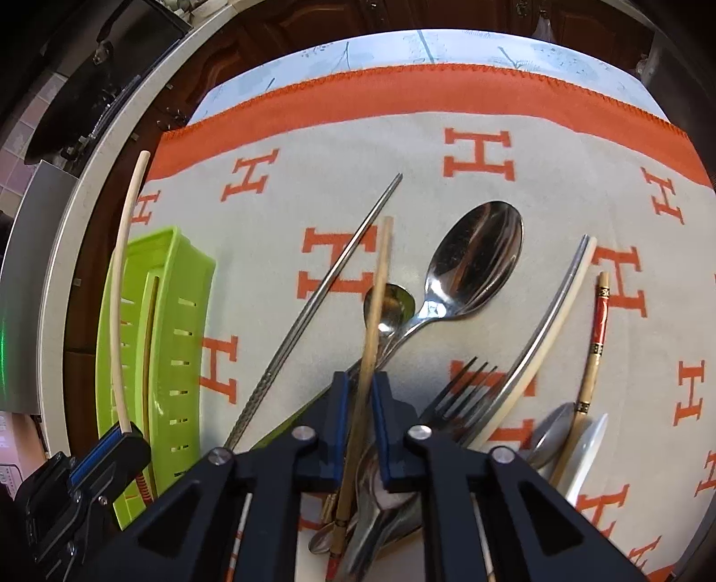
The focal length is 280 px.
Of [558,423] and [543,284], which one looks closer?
[558,423]

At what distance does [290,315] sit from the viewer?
15.8 centimetres

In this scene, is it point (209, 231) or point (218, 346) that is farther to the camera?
point (209, 231)

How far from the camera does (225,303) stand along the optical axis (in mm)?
174

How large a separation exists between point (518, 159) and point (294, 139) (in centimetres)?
16.9

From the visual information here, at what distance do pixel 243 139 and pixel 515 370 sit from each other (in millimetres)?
283

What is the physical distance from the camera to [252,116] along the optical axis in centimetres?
21.4

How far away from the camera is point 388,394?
0.10 metres

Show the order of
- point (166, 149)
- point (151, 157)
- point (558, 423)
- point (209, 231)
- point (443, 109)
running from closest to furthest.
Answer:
point (558, 423)
point (443, 109)
point (209, 231)
point (166, 149)
point (151, 157)

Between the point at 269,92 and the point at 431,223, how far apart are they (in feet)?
0.80

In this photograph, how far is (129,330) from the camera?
0.628 feet

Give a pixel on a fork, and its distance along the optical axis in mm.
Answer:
(461, 390), 124 mm

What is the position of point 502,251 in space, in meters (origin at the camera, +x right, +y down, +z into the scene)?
(0.063, -0.025, 0.107)

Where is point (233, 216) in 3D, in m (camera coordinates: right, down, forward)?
(-0.097, -0.071, 0.188)

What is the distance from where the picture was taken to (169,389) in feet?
0.46

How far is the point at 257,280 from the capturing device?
0.556ft

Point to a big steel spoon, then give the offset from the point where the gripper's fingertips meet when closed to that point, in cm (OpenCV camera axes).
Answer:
(479,255), offset (5.3, -6.0, -1.6)

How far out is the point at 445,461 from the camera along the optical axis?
6.6cm

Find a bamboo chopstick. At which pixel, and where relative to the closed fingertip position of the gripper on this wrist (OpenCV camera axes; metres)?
(378, 291), offset (0.009, -0.045, 0.006)

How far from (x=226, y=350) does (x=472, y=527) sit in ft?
0.56
